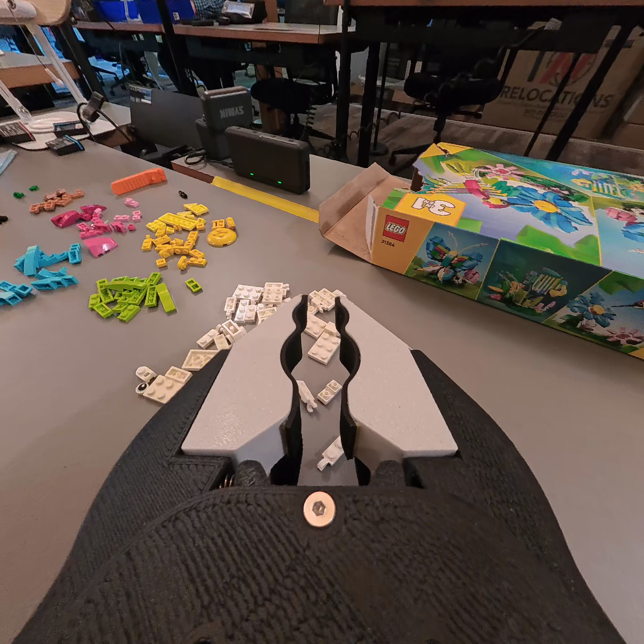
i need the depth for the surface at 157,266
26.9 centimeters.

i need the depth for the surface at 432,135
260.2 centimeters.

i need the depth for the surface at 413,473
6.1 centimeters.

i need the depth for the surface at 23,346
20.6 centimeters.

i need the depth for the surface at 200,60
187.5 centimeters.

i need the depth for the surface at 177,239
29.0 centimeters.

